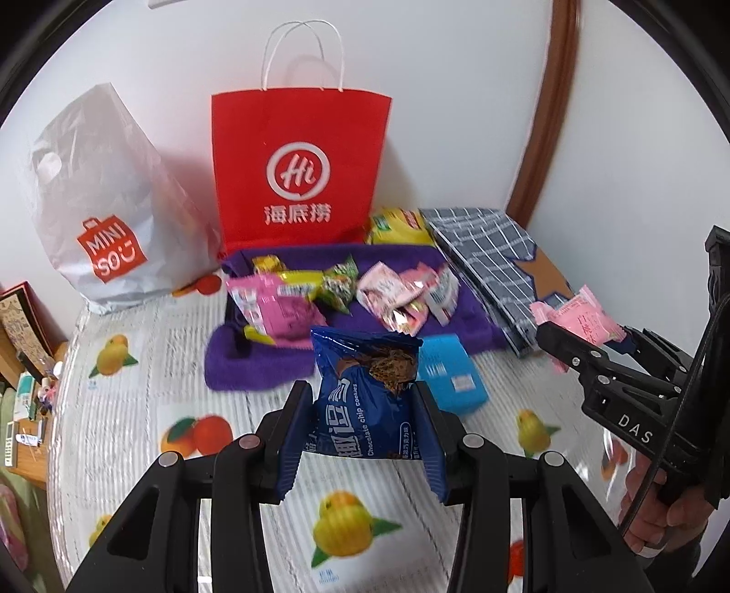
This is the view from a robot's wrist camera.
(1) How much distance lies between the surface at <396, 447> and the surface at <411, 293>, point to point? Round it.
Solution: Around 11 inches.
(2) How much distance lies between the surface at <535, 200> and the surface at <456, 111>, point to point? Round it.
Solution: Around 13 inches.
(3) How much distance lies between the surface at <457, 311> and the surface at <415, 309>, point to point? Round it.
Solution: Around 3 inches.
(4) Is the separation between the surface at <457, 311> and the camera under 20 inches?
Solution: Yes.
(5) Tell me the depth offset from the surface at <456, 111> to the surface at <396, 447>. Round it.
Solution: Around -13 inches.
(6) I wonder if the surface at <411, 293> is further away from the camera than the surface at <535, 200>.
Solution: No.
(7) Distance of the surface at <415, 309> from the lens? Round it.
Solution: Around 15 inches.
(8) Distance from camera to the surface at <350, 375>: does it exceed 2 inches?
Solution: Yes.
